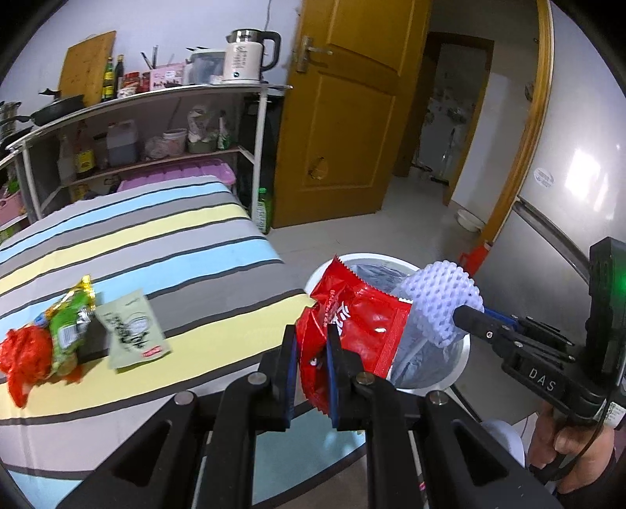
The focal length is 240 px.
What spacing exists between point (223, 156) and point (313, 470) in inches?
53.03

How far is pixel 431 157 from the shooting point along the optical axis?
279.6cm

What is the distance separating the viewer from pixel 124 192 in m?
0.342

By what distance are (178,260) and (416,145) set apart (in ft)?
9.986

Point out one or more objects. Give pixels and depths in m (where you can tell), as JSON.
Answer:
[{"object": "yellow-brown door", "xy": [344, 110], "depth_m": 0.986}, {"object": "pale green sachet", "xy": [131, 331], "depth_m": 0.165}, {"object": "kettle", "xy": [245, 55]}, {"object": "red snack wrapper", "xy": [354, 333], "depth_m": 0.130}, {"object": "crumpled red plastic bag", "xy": [24, 354]}, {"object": "green snack packet", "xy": [69, 329]}]

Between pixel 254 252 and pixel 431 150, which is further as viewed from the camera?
pixel 431 150

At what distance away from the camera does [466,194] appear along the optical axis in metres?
1.951

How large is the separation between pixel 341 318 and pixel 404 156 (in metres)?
2.880

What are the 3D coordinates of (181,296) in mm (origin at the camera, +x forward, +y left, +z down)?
(210, 124, 27)

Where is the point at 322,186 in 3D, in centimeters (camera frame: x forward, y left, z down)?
(124.0, -7.3, -44.2)

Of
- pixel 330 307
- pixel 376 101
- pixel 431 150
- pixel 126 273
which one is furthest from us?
pixel 431 150

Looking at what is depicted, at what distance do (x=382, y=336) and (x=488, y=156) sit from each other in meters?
2.444

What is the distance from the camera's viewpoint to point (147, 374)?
14.3cm

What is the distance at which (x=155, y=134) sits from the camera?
2.927 feet

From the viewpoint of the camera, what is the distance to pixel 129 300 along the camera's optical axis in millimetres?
183

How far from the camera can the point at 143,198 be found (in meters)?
0.338

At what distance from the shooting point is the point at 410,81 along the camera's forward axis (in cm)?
100.4

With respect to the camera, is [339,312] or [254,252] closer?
[339,312]
